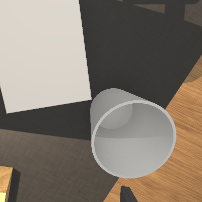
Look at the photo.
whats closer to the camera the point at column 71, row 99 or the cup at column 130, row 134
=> point at column 71, row 99
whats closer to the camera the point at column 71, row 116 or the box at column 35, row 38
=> box at column 35, row 38
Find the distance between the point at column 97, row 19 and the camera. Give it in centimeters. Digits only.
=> 30.6
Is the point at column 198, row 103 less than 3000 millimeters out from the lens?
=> Yes.
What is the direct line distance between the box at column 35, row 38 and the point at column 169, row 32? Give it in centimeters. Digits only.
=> 19.2
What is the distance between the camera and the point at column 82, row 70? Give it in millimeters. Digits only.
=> 228
